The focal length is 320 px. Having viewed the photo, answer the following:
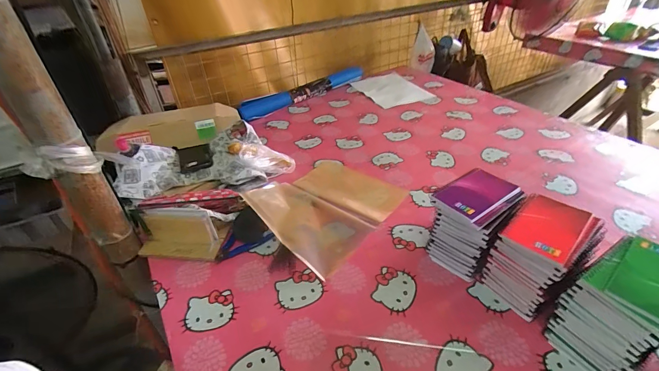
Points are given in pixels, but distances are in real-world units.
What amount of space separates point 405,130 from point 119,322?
138.7 centimetres

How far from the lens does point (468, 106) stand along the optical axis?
1.140 meters

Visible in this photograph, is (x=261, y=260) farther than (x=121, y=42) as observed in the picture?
No

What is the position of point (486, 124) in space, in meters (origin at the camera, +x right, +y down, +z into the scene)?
(0.494, -0.194, 1.025)

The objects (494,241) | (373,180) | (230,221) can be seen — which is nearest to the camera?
(494,241)

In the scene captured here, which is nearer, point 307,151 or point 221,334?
point 221,334

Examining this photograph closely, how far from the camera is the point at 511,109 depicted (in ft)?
3.594

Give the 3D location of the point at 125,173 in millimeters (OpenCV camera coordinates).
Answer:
(-473, -27, 753)

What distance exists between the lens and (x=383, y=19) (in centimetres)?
140.3

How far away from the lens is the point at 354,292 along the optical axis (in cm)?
56.6

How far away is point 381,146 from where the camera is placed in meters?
0.943

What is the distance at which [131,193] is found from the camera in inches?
28.10

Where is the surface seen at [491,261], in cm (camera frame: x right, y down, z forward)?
(26.1, 12.3, 52.4)

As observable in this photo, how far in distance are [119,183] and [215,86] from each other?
0.566 m

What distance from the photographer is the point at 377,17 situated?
1388mm

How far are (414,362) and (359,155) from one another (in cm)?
56.6

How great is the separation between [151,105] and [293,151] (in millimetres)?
549

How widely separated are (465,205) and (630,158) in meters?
0.650

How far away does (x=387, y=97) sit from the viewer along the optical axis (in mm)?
1245

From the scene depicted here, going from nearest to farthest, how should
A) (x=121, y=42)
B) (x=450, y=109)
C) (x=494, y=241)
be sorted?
(x=494, y=241) → (x=121, y=42) → (x=450, y=109)

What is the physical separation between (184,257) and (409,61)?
1.356m

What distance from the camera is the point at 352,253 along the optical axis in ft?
2.067
